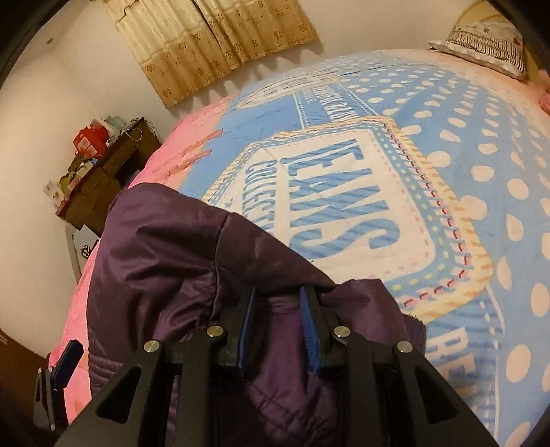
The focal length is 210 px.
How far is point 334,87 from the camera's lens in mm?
429

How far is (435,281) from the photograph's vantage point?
11.7cm

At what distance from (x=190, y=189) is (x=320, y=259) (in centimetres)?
28.5

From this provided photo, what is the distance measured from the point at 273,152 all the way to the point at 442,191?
0.248m

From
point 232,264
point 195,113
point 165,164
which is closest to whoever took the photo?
point 232,264

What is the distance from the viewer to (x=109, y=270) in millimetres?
118

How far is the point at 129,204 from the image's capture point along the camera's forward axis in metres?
0.138

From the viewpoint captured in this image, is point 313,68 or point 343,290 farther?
point 313,68

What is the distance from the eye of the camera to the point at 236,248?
122 mm

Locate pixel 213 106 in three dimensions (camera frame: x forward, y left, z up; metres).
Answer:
(0.787, 0.295, 0.585)

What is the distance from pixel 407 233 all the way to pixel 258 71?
1.793 metres

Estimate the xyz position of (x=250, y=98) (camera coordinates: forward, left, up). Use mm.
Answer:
(615, 103, 478)

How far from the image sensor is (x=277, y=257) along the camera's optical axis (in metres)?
0.124

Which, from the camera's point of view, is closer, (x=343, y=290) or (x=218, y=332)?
(x=218, y=332)

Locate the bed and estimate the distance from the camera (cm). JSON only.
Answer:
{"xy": [447, 206], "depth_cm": 14.1}

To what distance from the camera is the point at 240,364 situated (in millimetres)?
65

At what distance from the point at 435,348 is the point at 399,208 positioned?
0.121 m

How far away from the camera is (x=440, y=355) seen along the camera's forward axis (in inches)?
3.38
